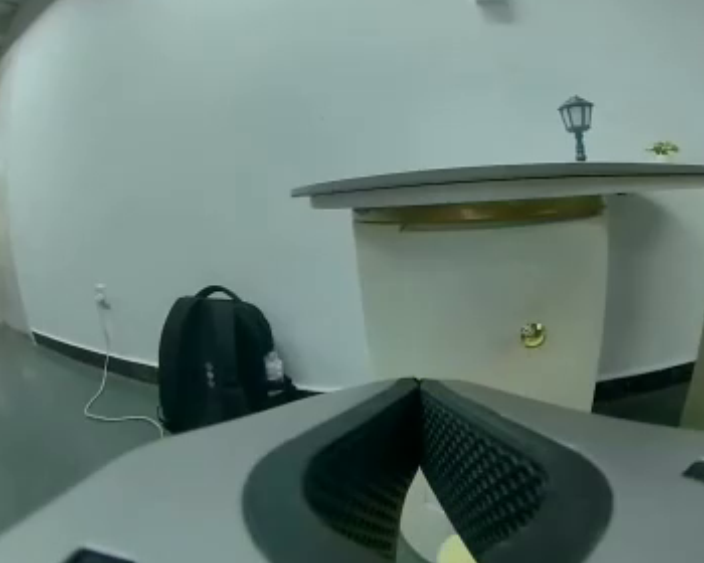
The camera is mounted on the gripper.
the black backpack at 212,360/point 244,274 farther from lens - Point 244,274
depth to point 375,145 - 779 mm
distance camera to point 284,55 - 777 mm
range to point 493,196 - 202 mm
